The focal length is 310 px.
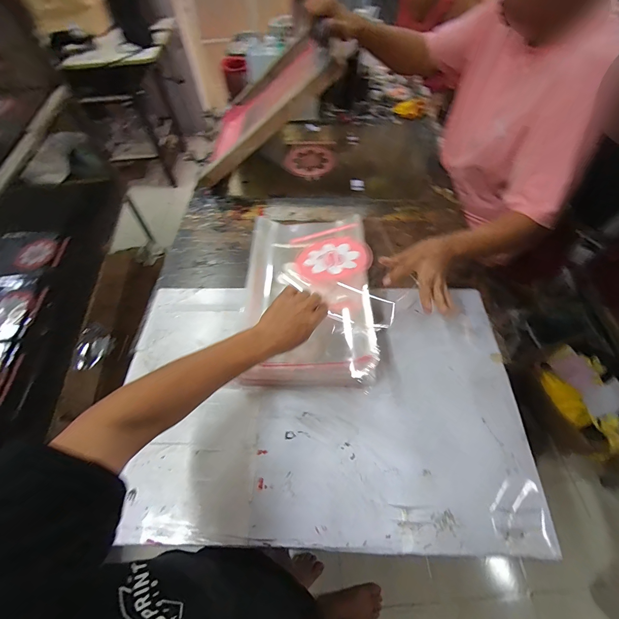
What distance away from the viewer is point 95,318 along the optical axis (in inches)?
63.23

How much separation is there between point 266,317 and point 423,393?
31.2 centimetres

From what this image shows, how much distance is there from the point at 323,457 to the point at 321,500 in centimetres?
5.9

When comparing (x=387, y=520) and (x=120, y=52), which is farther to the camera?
(x=120, y=52)

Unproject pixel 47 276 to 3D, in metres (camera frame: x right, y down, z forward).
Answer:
(-1.029, -0.129, 1.237)

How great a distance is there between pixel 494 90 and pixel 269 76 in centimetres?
63.3

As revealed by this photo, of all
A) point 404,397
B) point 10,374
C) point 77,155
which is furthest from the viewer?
point 77,155

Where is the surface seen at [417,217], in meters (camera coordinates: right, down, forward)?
(0.284, -0.242, 0.825)

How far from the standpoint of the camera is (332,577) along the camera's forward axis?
1.07m

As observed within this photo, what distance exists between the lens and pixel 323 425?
21.03 inches

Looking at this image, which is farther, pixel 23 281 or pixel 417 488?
pixel 23 281

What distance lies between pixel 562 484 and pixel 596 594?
31.8cm

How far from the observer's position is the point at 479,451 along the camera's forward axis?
0.51 m

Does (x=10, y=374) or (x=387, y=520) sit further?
(x=10, y=374)

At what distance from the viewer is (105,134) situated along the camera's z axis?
1.94 m

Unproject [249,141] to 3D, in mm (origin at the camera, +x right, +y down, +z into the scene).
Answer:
(-148, -415, 776)

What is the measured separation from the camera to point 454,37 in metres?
0.85

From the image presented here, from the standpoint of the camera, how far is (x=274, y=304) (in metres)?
0.51

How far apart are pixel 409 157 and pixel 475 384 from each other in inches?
36.43

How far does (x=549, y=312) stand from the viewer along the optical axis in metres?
1.44

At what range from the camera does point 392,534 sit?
1.479 feet

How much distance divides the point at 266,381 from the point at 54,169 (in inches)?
95.08

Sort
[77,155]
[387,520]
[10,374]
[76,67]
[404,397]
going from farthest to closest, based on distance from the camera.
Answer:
1. [77,155]
2. [76,67]
3. [10,374]
4. [404,397]
5. [387,520]
